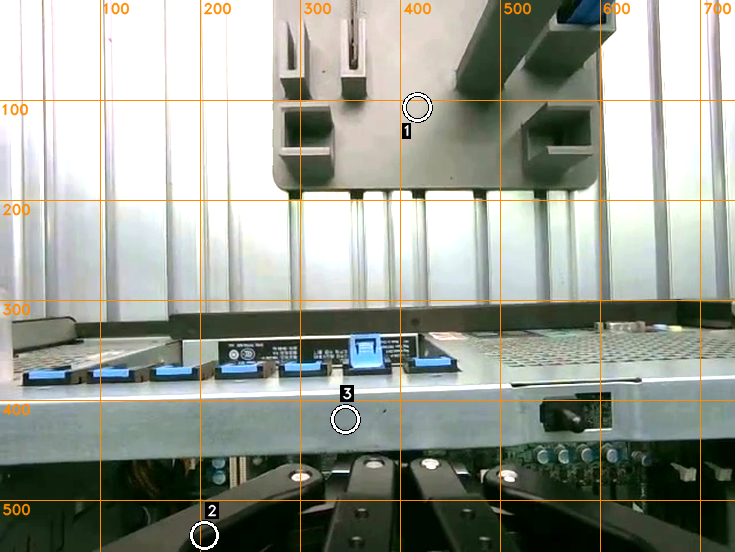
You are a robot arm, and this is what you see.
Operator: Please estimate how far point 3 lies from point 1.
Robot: 228 millimetres
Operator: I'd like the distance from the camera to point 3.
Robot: 121 millimetres
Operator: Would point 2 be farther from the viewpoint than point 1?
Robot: no
